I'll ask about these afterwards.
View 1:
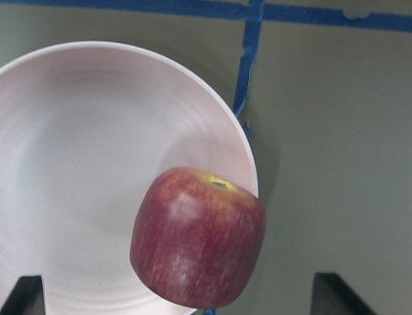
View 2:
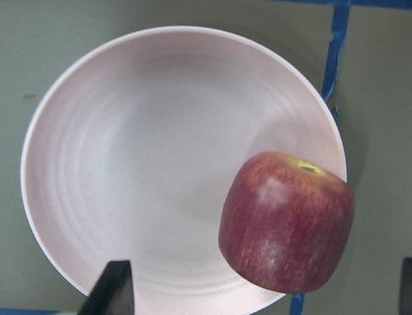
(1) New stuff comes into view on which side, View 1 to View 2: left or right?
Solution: Left
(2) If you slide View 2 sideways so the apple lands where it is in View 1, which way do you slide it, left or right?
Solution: Left
